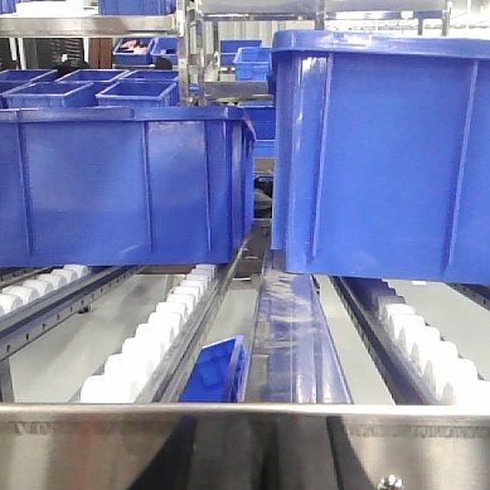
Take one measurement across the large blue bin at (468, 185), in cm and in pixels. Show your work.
Real size ≈ 17.3 cm
Endpoints: (463, 282), (476, 39)
Size in pixels = √((476 − 463)² + (282 − 39)²) = 243 px
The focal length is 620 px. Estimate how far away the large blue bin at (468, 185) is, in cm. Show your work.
Distance from the camera = focal length × real size ÷ size in pixels = 620 × 17.3 ÷ 243 = 44.1 cm
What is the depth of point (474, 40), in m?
0.421
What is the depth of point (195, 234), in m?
0.699
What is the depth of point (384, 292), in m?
0.479
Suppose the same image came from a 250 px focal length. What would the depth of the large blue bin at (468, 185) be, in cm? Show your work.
Distance from the camera = focal length × real size ÷ size in pixels = 250 × 17.3 ÷ 243 = 17.8 cm
